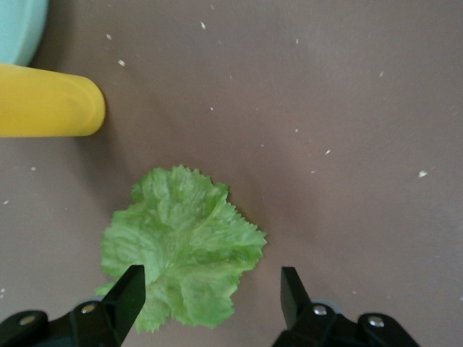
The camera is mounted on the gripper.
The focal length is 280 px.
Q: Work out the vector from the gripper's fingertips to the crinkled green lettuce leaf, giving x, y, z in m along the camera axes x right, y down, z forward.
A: (-0.016, -0.008, 0.038)
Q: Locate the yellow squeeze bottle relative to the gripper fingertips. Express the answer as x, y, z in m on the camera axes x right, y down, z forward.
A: (-0.109, -0.105, 0.012)
